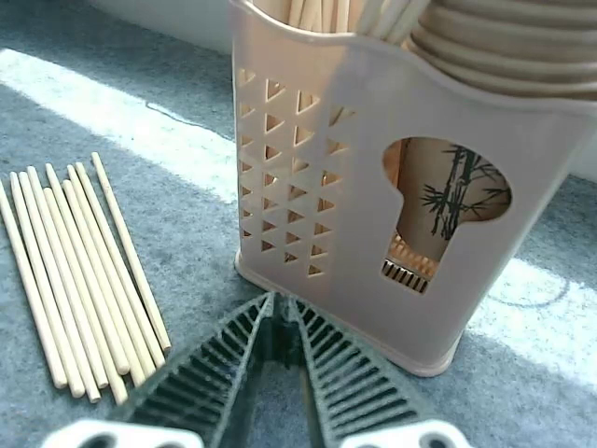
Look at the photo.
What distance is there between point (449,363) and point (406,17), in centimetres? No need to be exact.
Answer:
Roughly 18 centimetres in a straight line.
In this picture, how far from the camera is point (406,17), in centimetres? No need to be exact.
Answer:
13 centimetres.
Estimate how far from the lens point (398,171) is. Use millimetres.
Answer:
About 173 millimetres from the camera.
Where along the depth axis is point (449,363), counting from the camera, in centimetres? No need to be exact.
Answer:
23 centimetres.
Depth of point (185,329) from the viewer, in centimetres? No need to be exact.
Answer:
It's 23 centimetres away.
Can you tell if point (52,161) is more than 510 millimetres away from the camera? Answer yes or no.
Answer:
No
